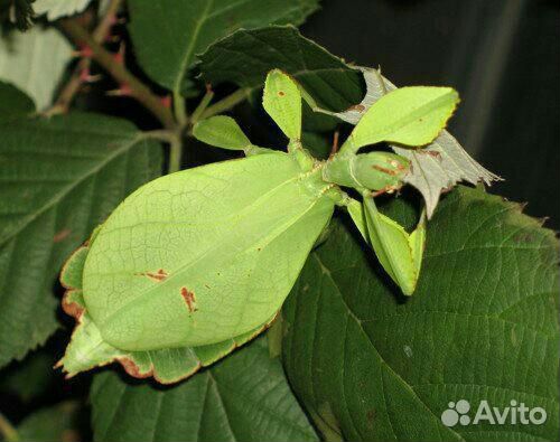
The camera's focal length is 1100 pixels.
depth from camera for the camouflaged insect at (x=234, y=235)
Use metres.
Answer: Approximately 0.200 meters.
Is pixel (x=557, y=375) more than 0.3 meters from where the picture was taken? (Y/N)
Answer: N
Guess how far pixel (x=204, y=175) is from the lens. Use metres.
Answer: The camera is 0.199 meters from pixel (x=204, y=175).
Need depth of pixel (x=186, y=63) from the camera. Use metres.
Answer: 0.254 meters.
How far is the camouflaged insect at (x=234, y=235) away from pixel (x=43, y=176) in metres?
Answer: ~0.074 meters
